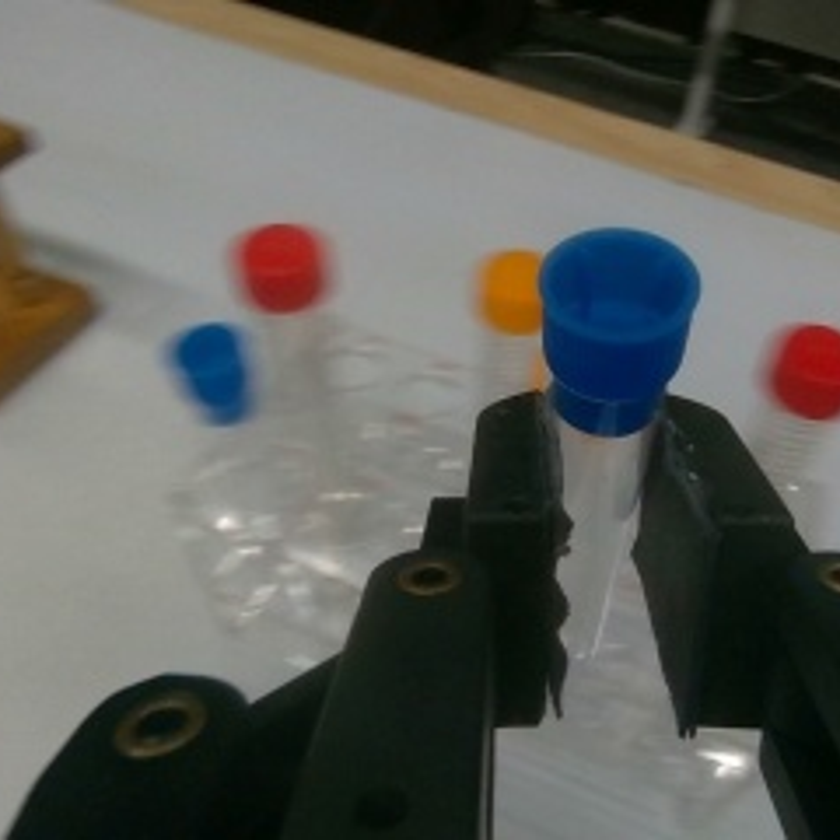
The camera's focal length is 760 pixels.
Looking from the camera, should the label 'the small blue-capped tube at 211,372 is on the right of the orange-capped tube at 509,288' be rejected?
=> yes
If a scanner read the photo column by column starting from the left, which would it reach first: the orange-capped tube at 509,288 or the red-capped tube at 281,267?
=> the red-capped tube
